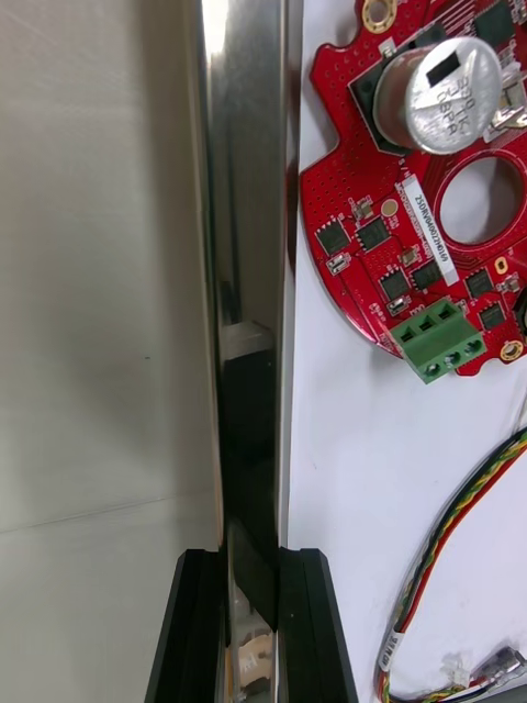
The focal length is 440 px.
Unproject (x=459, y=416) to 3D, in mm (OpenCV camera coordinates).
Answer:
(68, 22, 144)

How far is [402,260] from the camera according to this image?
0.359 feet

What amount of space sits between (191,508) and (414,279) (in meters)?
0.088

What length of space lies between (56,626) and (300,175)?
0.145 metres

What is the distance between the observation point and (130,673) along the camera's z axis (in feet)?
0.481

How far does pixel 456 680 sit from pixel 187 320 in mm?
240

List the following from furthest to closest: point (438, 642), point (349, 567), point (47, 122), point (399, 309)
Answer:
point (438, 642), point (349, 567), point (399, 309), point (47, 122)

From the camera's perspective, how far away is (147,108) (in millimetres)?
83

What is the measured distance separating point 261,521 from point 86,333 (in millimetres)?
55

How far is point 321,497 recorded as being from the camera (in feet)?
0.480

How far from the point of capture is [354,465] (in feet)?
0.470

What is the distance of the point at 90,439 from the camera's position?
108mm

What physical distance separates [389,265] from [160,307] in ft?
0.189

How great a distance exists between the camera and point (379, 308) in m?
0.115

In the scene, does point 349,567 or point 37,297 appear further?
point 349,567

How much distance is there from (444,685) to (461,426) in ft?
0.535

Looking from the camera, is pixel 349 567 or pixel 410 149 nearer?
pixel 410 149

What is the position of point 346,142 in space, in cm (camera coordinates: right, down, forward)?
(2.1, -4.7, 9.6)

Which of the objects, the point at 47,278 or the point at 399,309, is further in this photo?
the point at 399,309

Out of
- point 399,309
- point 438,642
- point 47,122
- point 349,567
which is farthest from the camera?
point 438,642

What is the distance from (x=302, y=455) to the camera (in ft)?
0.447

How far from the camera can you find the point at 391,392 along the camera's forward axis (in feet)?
0.440

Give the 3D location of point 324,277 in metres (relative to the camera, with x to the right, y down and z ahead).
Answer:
(0.018, -0.019, 0.109)
